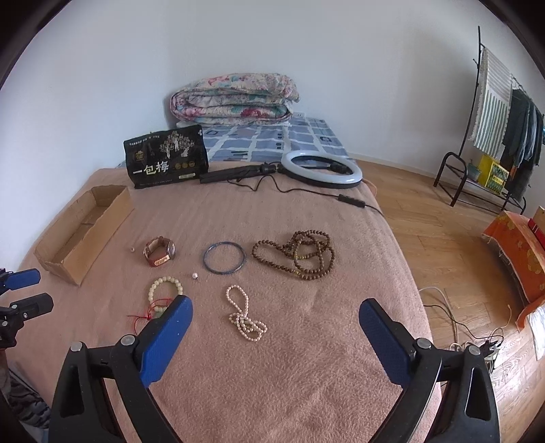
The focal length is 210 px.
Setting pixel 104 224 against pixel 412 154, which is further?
pixel 412 154

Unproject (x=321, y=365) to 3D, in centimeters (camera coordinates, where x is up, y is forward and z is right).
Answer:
(-15.6, 21.5, 5.6)

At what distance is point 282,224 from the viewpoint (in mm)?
411

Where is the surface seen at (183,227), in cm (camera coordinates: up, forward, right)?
(1.9, 39.1, -18.0)

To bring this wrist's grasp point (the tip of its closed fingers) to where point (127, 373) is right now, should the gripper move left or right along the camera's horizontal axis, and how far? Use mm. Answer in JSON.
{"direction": "left", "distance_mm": 51}

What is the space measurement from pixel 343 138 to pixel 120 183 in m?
1.590

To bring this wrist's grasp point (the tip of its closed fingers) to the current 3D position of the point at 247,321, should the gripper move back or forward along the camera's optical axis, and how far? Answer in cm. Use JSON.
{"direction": "forward", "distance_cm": 12.8}

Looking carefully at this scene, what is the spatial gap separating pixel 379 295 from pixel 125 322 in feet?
1.279

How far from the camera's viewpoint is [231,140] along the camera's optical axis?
33.72 inches

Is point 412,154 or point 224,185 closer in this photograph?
point 224,185

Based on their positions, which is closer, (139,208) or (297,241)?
(297,241)

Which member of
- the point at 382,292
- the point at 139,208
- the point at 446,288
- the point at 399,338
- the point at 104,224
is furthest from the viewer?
the point at 446,288

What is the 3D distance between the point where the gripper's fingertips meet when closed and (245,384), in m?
0.154

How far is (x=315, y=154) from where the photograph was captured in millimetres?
689

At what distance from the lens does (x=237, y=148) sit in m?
0.785

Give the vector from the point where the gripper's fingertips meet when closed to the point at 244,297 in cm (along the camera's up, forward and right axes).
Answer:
(-4.9, 15.6, -4.4)

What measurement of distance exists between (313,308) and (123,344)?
25.5cm

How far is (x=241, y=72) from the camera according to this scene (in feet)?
3.978

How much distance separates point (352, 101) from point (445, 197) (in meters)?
1.104

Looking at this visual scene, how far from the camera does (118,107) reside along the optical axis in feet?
1.977

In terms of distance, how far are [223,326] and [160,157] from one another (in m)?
0.472

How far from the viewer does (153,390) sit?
0.561ft

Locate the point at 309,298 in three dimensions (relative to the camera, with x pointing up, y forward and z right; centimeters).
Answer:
(-8.9, 29.1, 5.0)

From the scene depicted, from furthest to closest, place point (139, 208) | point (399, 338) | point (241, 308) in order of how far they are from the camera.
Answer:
point (139, 208)
point (241, 308)
point (399, 338)

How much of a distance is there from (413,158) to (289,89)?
1338 millimetres

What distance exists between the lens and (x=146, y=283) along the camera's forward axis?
11.26 inches

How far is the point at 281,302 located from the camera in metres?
0.284
